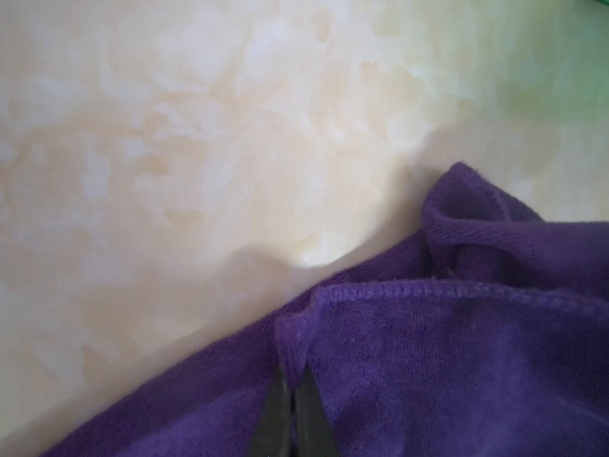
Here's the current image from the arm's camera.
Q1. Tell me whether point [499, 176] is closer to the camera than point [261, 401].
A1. no

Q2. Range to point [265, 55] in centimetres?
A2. about 9.1cm

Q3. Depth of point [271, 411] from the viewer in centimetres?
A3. about 6.8cm

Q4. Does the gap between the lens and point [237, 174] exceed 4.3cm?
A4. yes

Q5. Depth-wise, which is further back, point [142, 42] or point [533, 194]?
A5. point [533, 194]

